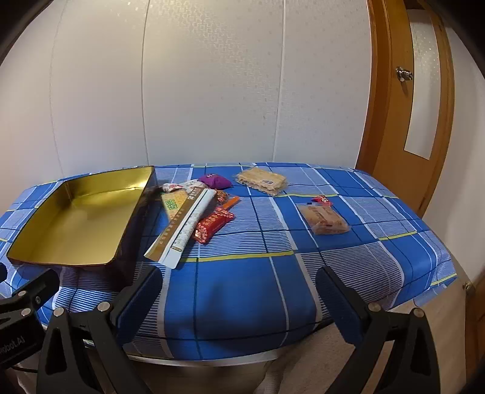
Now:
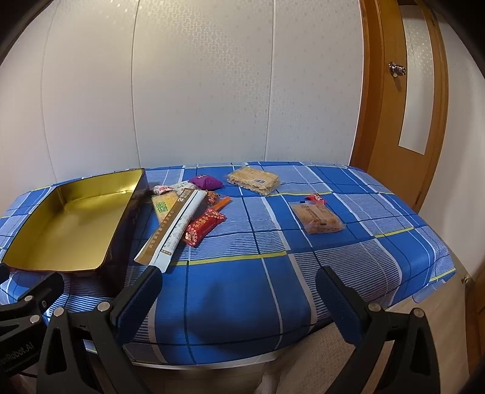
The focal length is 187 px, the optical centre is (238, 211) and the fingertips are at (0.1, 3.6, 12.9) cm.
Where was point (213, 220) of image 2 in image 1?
[222, 218]
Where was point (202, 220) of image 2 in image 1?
[211, 218]
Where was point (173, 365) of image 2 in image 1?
[179, 360]
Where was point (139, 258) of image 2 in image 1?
[150, 254]
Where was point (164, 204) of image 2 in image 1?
[173, 202]
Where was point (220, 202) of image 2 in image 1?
[229, 202]
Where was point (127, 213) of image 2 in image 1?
[137, 209]
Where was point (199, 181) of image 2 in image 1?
[209, 180]
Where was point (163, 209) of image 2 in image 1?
[173, 207]
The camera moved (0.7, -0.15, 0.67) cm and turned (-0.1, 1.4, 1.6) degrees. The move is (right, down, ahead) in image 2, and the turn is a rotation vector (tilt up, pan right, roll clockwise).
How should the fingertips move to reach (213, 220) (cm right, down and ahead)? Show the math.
In image 1: (222, 218)
Lens distortion: small
Without the rotation = (222, 218) rotated by (0.1, -1.4, -1.6) degrees = (218, 218)
Disparity in x = 218 - 213 = 5 px, too small to triangulate
Estimated depth: about 28.7 cm
Right of the camera = (x - centre x) * depth / focal length = (213 - 238) * 28.7 / 187 = -3.8 cm
Down from the camera = (y - centre y) * depth / focal length = (220 - 211) * 28.7 / 187 = 1.4 cm
From the fingertips = (right, down, depth) - fingertips = (-3.8, 1.4, 28.7) - (0.1, 3.6, 12.9) = (-3.9, -2.2, 15.8) cm
Between the fingers? no
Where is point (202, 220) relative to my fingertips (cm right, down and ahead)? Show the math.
In image 1: (211, 218)
Lens distortion: small
Without the rotation = (211, 218) rotated by (0.1, -1.4, -1.6) degrees = (207, 219)
Disparity in x = 207 - 202 = 5 px, too small to triangulate
Estimated depth: about 27.9 cm
Right of the camera = (x - centre x) * depth / focal length = (202 - 238) * 27.9 / 187 = -5.4 cm
Down from the camera = (y - centre y) * depth / focal length = (220 - 211) * 27.9 / 187 = 1.3 cm
From the fingertips = (right, down, depth) - fingertips = (-5.4, 1.3, 27.9) - (0.1, 3.6, 12.9) = (-5.5, -2.3, 15.0) cm
Between the fingers? no
